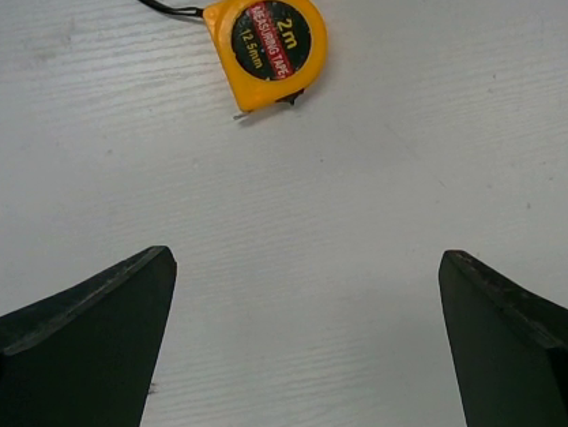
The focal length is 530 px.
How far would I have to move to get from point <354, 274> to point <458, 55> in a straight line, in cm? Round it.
About 13 centimetres
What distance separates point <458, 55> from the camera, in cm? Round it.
About 28 centimetres
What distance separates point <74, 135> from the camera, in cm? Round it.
About 29 centimetres
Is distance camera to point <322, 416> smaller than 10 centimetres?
No
